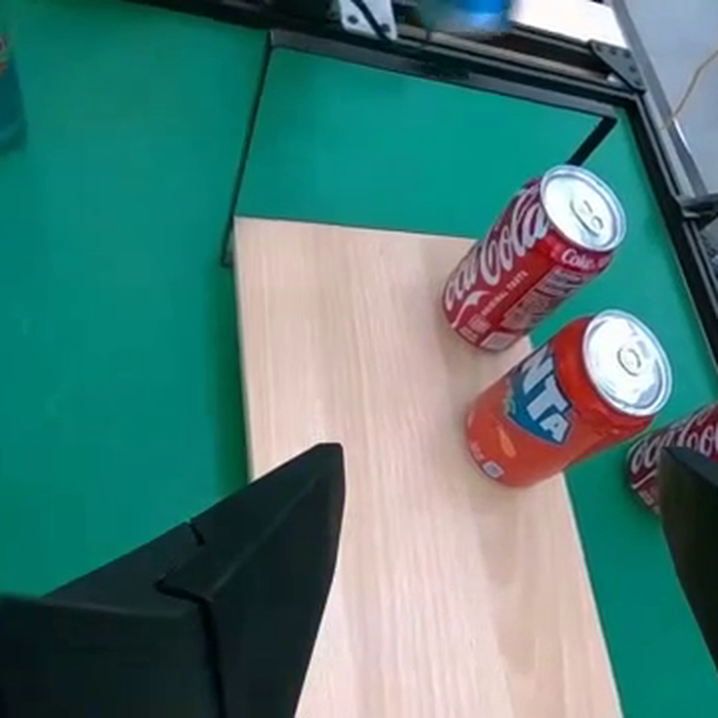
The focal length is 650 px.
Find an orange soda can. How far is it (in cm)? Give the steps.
Location: (577, 399)
Opposite edges: (541, 348), (592, 451)
Size in pixels = sqrt((592 - 541)^2 + (451 - 348)^2) = 115 px
True size: about 5.9 cm
Depth = focal length * true size / size in pixels = 650 * 5.9 / 115 = 33.3 cm
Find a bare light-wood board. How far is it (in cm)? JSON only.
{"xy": [461, 637], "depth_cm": 35.4}
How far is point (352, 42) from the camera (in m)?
0.559
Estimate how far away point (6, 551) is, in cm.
32.2
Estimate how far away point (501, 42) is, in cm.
64.9
